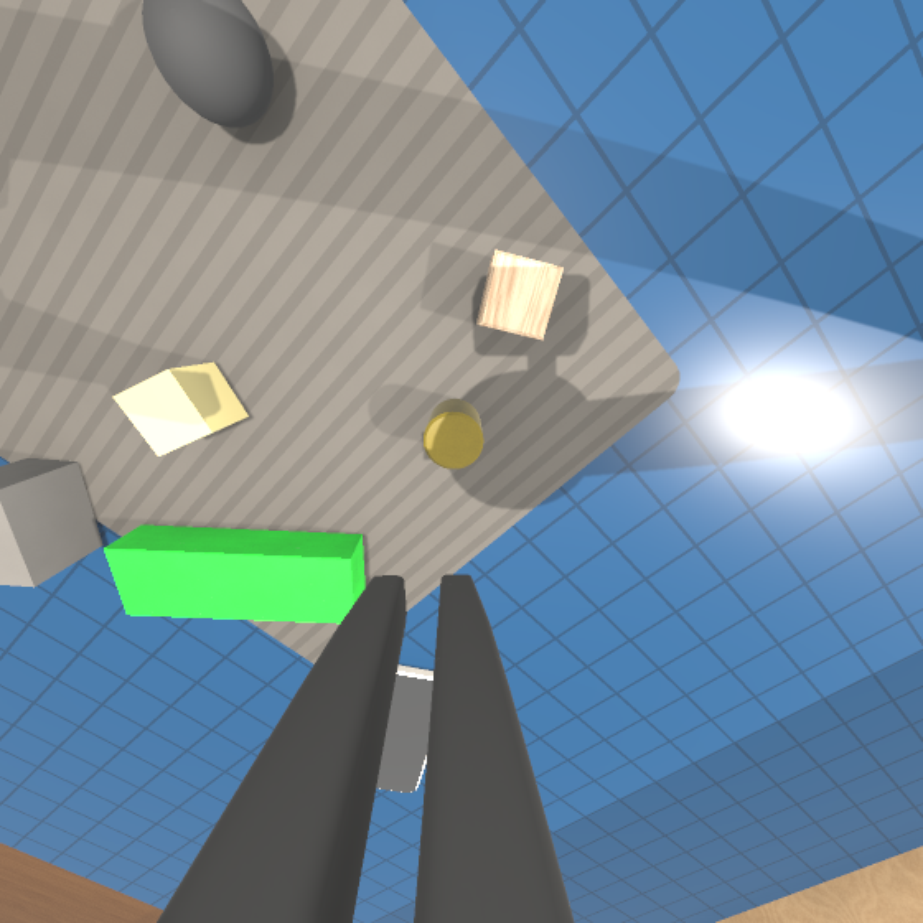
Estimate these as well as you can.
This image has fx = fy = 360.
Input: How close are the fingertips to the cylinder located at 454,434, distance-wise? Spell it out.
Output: ten centimetres
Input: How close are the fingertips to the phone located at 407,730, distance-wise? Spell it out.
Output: twenty-nine centimetres
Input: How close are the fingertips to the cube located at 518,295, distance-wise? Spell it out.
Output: fourteen centimetres
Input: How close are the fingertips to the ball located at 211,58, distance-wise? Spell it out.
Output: twenty centimetres
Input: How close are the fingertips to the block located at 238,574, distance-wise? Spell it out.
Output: nineteen centimetres
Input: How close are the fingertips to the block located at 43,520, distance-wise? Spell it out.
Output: twenty-six centimetres
